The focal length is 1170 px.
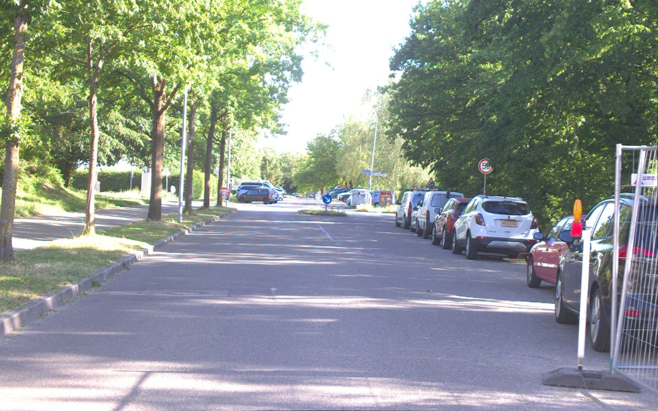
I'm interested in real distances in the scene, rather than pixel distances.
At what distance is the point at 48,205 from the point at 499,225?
21.0 m

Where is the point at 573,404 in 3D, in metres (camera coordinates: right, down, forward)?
(1.88, 1.54, 8.95)

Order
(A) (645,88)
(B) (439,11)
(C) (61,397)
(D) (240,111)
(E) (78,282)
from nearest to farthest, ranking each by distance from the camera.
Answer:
(C) (61,397) → (E) (78,282) → (A) (645,88) → (B) (439,11) → (D) (240,111)

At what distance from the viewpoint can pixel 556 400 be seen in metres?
8.98

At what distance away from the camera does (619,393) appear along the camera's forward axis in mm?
9419

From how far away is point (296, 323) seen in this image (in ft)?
44.3

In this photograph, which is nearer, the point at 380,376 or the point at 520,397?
the point at 520,397

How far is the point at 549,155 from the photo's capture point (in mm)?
37988

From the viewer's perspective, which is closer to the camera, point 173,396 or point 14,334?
point 173,396

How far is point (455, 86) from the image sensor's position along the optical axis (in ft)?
162

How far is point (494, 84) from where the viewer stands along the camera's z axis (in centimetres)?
4387

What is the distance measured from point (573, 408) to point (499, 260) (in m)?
20.8

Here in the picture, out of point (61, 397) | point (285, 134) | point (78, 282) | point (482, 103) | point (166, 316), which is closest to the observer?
point (61, 397)

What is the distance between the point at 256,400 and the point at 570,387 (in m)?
2.61

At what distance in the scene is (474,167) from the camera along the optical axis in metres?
50.1

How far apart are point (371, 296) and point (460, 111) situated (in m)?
32.9

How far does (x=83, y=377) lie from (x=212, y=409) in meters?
1.68

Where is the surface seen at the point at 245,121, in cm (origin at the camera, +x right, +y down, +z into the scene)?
(-516, -504, 7465)

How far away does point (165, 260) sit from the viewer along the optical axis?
80.6ft

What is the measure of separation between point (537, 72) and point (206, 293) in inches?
598

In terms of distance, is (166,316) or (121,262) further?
(121,262)

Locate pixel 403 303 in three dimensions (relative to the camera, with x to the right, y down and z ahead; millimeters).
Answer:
(1051, 1395, 16047)

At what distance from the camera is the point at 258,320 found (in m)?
13.7
